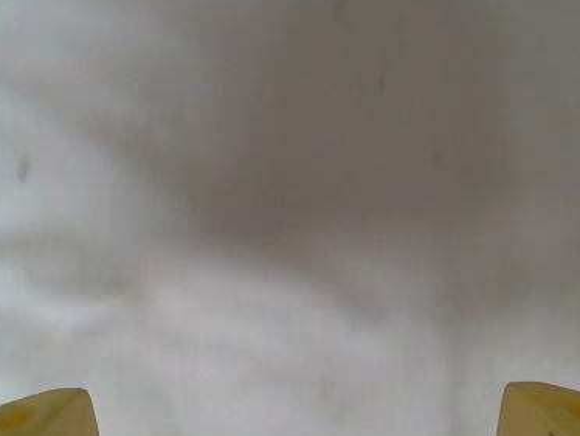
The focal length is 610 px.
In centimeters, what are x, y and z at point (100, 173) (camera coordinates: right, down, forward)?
(-4.5, -1.1, 14.4)

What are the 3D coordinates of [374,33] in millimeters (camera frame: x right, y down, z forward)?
(19, -41, 132)

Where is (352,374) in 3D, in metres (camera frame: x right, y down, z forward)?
(0.014, 0.034, 0.135)

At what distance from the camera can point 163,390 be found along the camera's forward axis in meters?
0.142

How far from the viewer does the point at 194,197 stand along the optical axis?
140 mm

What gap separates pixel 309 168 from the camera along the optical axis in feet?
0.444

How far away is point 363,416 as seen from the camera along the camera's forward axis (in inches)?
5.29

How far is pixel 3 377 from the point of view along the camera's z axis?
0.149 metres

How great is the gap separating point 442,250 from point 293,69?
2.04 inches

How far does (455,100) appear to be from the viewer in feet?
0.426

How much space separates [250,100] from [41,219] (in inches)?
2.31

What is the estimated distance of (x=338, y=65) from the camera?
13.4 cm

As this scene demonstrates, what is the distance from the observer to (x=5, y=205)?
148 millimetres

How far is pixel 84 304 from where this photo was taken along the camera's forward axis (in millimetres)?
144

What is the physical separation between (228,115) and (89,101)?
0.035 metres

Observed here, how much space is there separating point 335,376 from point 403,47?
7.4 cm

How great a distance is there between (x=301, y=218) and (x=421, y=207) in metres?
0.026

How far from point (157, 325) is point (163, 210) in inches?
1.05
